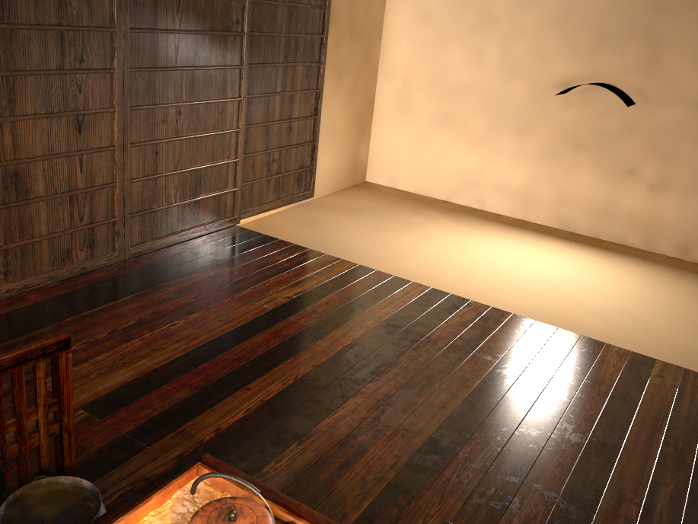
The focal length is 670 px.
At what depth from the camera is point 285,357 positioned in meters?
2.86

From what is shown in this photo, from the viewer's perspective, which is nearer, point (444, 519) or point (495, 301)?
point (444, 519)

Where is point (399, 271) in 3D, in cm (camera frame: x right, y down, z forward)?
(30, 6, 406)

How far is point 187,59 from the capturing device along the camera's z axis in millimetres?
3666

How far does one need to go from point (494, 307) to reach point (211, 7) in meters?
2.26

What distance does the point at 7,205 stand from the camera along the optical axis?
9.76ft

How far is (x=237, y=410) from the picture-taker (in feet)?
8.09

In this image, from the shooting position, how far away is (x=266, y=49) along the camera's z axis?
427cm

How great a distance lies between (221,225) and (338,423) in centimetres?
213

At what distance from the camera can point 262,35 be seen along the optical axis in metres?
4.19

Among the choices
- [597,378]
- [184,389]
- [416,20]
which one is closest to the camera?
[184,389]

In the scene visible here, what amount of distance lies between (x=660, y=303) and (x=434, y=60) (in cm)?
255

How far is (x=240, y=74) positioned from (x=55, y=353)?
2641 mm

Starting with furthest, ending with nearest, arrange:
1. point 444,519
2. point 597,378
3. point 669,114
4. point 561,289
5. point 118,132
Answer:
point 669,114 > point 561,289 > point 118,132 > point 597,378 > point 444,519

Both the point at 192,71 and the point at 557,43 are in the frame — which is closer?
the point at 192,71

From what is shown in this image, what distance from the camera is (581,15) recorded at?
4675mm

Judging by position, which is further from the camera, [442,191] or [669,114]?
[442,191]

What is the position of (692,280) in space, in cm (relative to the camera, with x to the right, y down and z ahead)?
(221, 12, 438)

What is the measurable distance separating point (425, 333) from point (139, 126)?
1.82m

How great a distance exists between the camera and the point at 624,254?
475cm

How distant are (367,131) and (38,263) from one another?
10.5 ft

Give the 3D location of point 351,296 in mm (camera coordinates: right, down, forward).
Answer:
(12, 180, 3522)

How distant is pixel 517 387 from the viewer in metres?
2.83
